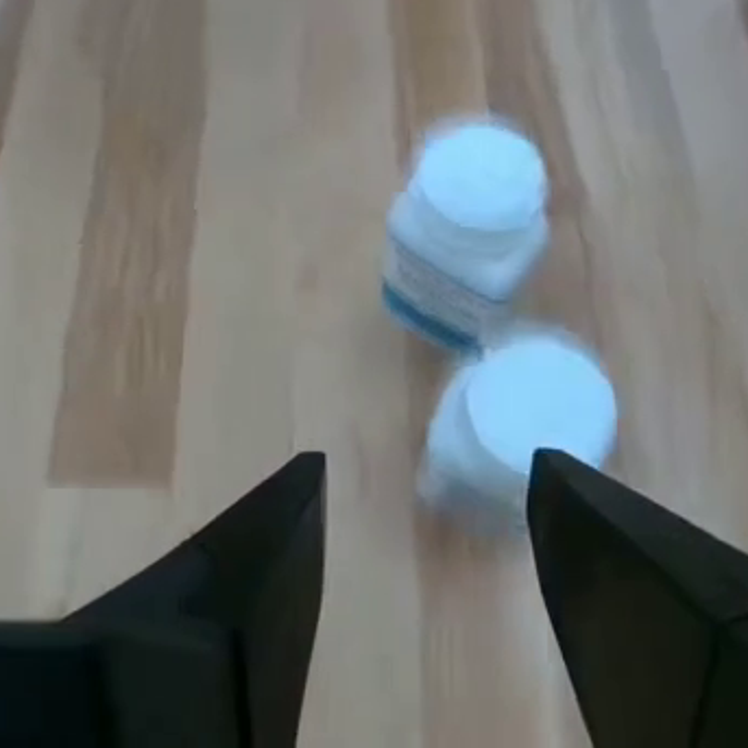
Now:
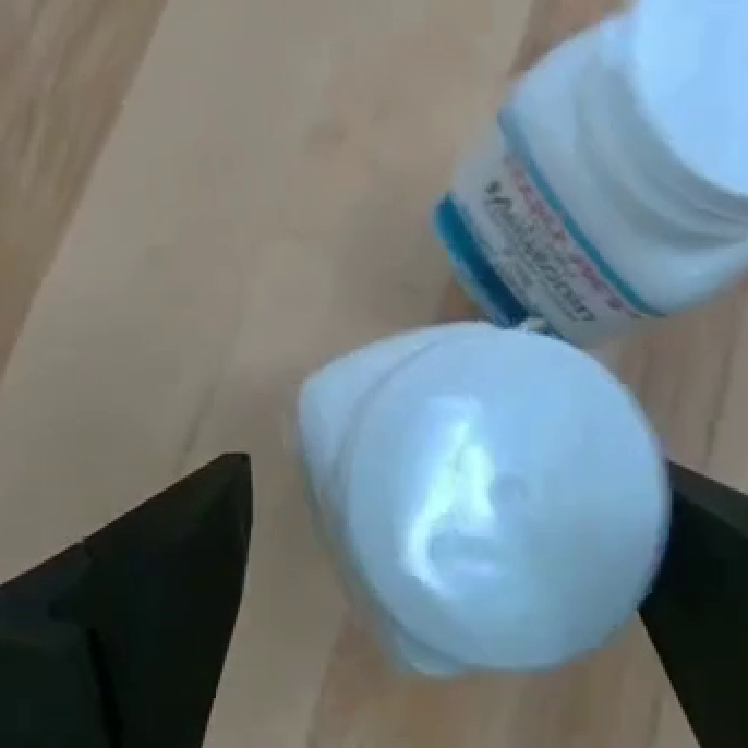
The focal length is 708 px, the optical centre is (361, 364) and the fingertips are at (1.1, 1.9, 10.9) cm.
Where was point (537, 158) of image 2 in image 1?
[412, 248]
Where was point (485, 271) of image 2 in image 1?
[419, 317]
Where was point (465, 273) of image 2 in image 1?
[410, 323]
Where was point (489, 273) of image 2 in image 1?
[422, 318]
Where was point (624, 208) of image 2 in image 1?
[462, 255]
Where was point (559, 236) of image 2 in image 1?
[441, 282]
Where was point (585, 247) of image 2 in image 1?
[455, 283]
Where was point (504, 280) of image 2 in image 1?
[431, 318]
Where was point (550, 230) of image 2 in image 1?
[436, 280]
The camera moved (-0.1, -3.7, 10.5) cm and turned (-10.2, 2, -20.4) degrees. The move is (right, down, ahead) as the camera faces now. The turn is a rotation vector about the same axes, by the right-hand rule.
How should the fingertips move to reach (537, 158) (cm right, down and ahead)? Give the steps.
Match in image 1: (412, 248)
Lens distortion: small
Corrected for the turn = (412, 248) rotated by (10.2, -2, 20.4) degrees = (451, 139)
Shift in x = 451 - 537 = -86 px
Pixels from centre = 451 - 361 = 90 px
Depth = (focal length · move right - pixels from centre · move ahead) / shift = (708 · (-0.1) - 90 · 10.5) / (-86) = (-70.8 - 945) / (-86) = -1015.8 / (-86) = 11.8 cm
Right of the camera = (x - centre x) · depth / focal length = (537 - 361) · 11.8 / 708 = 2.9 cm
Down from the camera = (y - centre y) · depth / focal length = (158 - 364) · 11.8 / 708 = -3.4 cm
From the fingertips = (right, down, depth) - fingertips = (2.9, -3.4, 11.8) - (1.1, 1.9, 10.9) = (1.8, -5.3, 0.9) cm
Would the fingertips close on that exact spot? no
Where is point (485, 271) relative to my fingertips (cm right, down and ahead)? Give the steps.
Match in image 1: (419, 317)
Lens distortion: small
Corrected for the turn = (419, 317) rotated by (10.2, -2, 20.4) degrees = (431, 210)
Shift in y = 210 - 271 = -61 px
Pixels from centre = 210 - 364 = -154 px
Depth = (focal length · move down - pixels from centre · move ahead) / shift = (708 · (-3.7) - (-154) · 10.5) / (-61) = (-2619.6 - (-1617)) / (-61) = -1002.6 / (-61) = 16.4 cm
Right of the camera = (x - centre x) · depth / focal length = (485 - 361) · 16.4 / 708 = 2.9 cm
Down from the camera = (y - centre y) · depth / focal length = (271 - 364) · 16.4 / 708 = -2.2 cm
From the fingertips = (right, down, depth) - fingertips = (2.9, -2.2, 16.4) - (1.1, 1.9, 10.9) = (1.8, -4.1, 5.5) cm
Would the fingertips close on that exact spot? no
